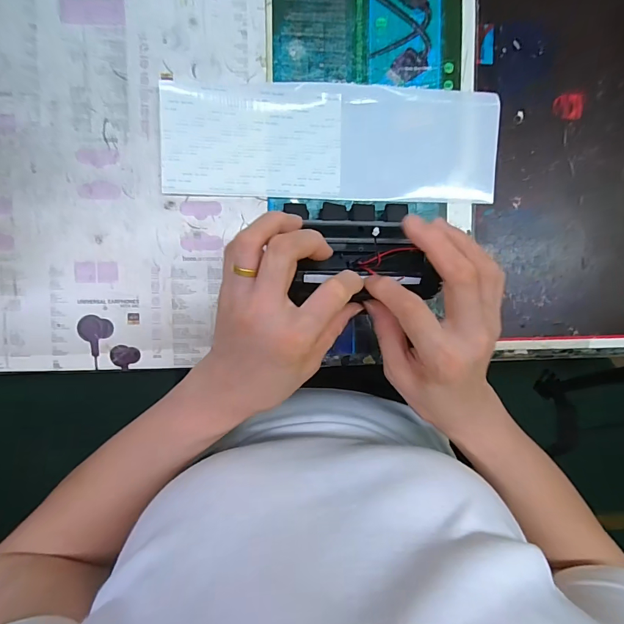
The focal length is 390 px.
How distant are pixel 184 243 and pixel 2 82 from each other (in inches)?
8.08

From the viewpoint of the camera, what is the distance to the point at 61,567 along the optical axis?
0.904 feet

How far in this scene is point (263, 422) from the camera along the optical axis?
0.378m

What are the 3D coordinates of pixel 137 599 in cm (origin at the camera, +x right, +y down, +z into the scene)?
(-8.9, 14.6, 19.8)

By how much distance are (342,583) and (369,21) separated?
1.414 feet

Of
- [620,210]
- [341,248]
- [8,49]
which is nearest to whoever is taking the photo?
[341,248]

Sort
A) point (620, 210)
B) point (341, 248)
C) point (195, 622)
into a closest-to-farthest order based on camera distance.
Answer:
point (195, 622), point (341, 248), point (620, 210)

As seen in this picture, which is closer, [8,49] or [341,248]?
[341,248]

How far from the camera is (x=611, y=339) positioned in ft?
1.240

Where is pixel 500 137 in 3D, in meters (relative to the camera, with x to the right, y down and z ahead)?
(0.175, -0.163, 0.361)

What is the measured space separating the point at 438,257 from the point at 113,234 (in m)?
0.276

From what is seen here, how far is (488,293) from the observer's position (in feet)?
0.872

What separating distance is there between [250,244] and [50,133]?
0.235m

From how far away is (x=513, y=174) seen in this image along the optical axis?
0.367 m

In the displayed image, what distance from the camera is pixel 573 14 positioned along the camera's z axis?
14.31 inches

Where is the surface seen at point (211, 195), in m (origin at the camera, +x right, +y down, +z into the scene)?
(-0.089, -0.104, 0.343)

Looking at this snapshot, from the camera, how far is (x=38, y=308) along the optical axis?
0.340 m

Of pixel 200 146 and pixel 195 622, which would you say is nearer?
pixel 195 622

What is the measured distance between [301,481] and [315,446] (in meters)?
0.043

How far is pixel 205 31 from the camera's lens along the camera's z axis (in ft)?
1.123

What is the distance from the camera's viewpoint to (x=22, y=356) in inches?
13.57

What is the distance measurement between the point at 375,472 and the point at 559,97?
1.248 ft
